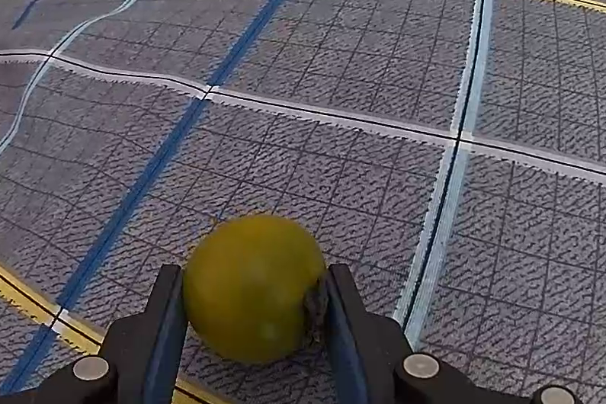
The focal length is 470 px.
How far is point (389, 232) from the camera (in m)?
0.136
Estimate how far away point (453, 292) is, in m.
0.118
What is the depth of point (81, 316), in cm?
14.2
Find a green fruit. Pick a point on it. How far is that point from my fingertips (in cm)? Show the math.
Where the fingertips would meet: at (256, 288), depth ≈ 12.9 cm
Green fruit: at (248, 278), depth ≈ 10.0 cm
Forward = object depth - fingertip depth = 10.0 - 12.9 = -2.9 cm
Right of the fingertips ≈ -0.2 cm
Down from the fingertips ≈ -1.0 cm
Distance = sqrt(forward^2 + right^2 + down^2) = sqrt((-2.9)^2 + (-0.2)^2 + (-1.0)^2) = 3.1 cm
